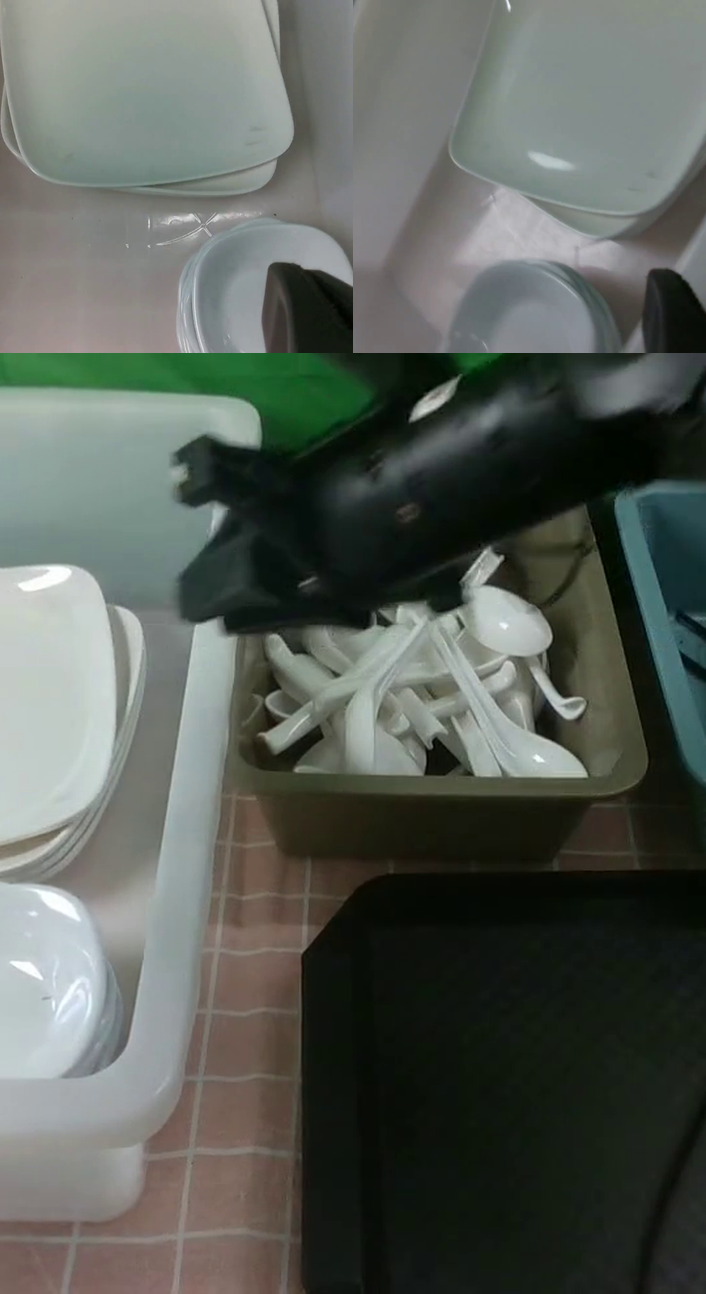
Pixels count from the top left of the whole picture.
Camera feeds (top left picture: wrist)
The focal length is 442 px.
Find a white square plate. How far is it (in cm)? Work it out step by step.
Pixel: (142, 88)
Opposite edges: (2, 98), (288, 98)
Apparent span = 288 - 2 = 286 px
Real span ≈ 24.9 cm
Distance from the camera = focal length * real span / apparent span = 442 * 24.9 / 286 = 38.5 cm
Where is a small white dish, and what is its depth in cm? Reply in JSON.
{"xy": [234, 293], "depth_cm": 33.5}
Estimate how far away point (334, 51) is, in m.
0.387
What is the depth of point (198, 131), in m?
0.393
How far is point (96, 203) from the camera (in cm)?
38.3
